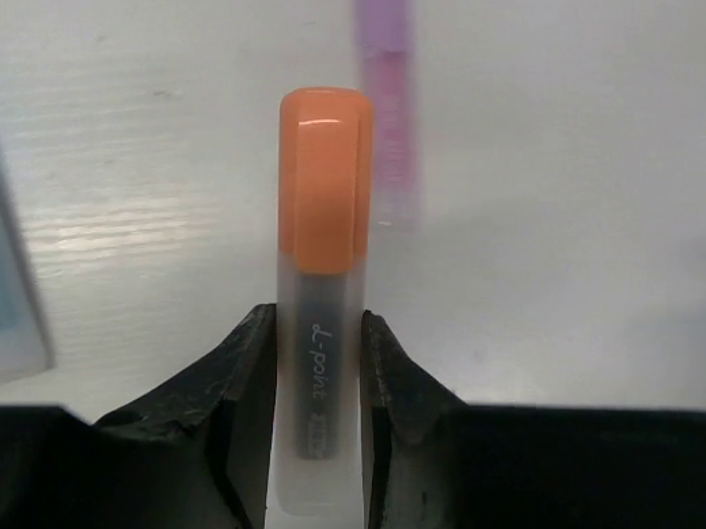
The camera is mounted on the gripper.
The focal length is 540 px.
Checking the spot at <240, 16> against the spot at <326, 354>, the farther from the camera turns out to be the spot at <240, 16>.
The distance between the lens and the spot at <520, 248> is 10 inches.
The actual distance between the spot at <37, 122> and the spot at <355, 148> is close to 5 inches.
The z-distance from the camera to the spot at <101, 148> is 8 inches.
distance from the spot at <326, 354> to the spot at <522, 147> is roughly 6 inches
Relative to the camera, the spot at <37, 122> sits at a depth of 8 inches.
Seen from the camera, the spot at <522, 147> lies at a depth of 10 inches.
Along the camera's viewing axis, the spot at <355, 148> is 5 inches out.
